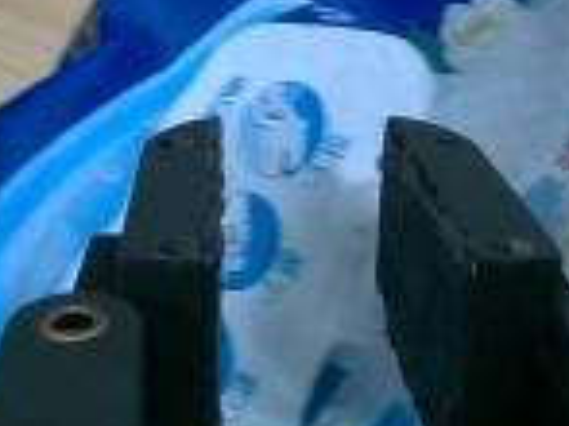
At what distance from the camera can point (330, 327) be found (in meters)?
0.098

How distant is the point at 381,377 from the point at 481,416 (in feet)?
0.073

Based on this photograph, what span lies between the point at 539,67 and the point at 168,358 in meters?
0.089

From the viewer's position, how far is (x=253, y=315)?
10.0 centimetres

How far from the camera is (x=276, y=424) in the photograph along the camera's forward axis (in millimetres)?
117

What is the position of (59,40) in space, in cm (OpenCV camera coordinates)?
(-6.1, -4.7, 22.1)

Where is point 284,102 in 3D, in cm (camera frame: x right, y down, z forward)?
(0.0, -1.5, 11.3)

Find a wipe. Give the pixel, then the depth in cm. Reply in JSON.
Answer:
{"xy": [280, 238], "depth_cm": 10.1}

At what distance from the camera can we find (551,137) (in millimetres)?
134

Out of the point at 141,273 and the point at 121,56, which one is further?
the point at 121,56

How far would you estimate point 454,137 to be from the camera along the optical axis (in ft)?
0.314

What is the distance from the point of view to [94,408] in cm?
6.0

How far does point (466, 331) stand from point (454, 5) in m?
0.098

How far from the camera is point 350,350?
0.325 feet

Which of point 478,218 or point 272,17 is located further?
point 272,17

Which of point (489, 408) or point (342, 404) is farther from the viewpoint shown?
point (342, 404)

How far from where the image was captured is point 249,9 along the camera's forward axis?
175 millimetres

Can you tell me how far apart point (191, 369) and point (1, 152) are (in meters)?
0.096
